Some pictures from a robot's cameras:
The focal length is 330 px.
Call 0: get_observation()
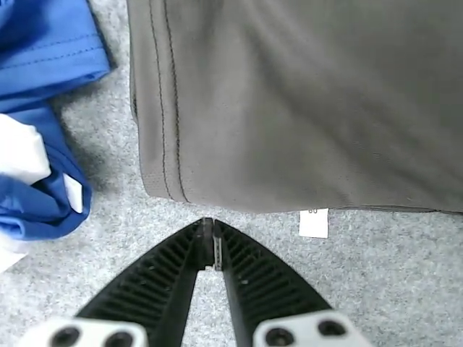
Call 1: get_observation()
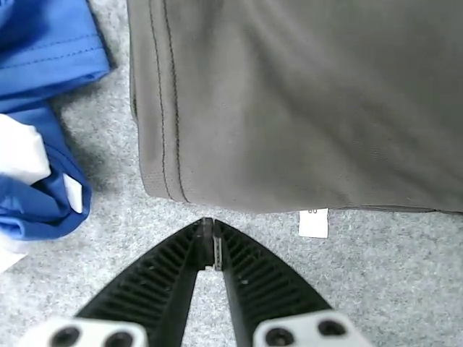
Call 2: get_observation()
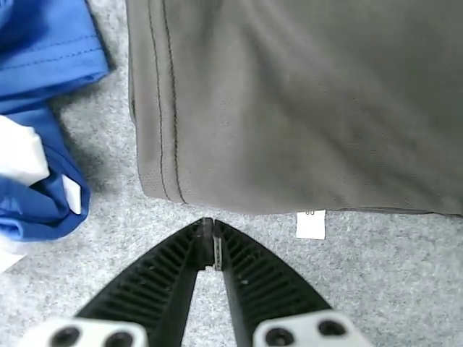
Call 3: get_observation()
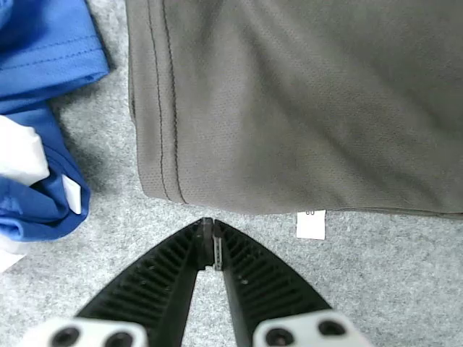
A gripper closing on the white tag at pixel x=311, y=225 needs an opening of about 0.6 inches.
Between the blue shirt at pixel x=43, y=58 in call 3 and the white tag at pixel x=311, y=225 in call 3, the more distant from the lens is the white tag.
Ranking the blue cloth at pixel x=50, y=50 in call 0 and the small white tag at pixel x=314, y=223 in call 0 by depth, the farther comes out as the small white tag.
